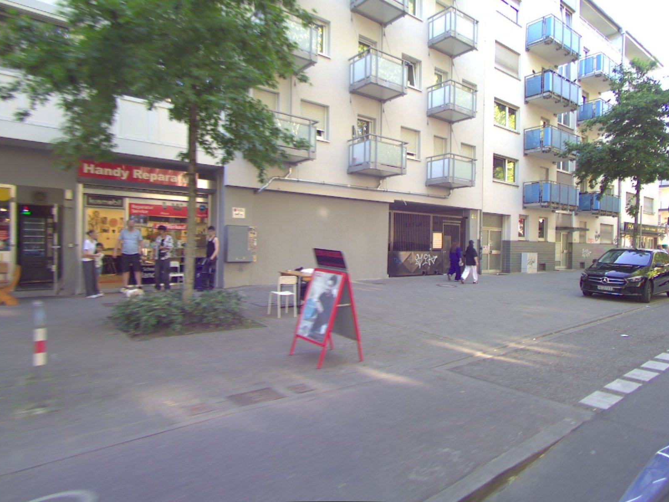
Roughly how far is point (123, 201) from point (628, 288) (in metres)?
14.5

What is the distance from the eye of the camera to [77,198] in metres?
10.6

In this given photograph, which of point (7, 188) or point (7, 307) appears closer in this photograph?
point (7, 307)

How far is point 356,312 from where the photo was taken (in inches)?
342

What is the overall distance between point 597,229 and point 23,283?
102 ft

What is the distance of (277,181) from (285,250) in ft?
7.01

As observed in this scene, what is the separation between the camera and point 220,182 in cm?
1232

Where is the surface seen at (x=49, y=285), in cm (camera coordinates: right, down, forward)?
(-726, 85, 1062)

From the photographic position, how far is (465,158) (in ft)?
54.6

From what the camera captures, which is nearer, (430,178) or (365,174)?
(365,174)

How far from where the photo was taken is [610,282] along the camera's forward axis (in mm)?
12276

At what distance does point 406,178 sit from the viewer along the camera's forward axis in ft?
53.5

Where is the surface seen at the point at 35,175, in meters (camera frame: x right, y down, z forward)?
(-7.32, -1.78, 10.21)

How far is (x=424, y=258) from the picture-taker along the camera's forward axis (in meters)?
17.6

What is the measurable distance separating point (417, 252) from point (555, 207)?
1180 cm

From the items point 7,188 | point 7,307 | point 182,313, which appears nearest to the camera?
point 182,313

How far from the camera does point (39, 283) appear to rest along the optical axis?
11.2 metres

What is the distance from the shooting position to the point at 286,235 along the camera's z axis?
13363 millimetres

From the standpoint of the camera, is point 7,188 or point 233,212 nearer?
point 7,188

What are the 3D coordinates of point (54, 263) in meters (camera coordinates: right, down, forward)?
(-6.49, 0.27, 9.67)

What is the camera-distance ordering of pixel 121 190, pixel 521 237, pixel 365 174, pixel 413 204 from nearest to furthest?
1. pixel 121 190
2. pixel 365 174
3. pixel 413 204
4. pixel 521 237

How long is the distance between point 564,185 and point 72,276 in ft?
73.8

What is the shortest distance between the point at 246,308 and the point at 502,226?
55.4ft
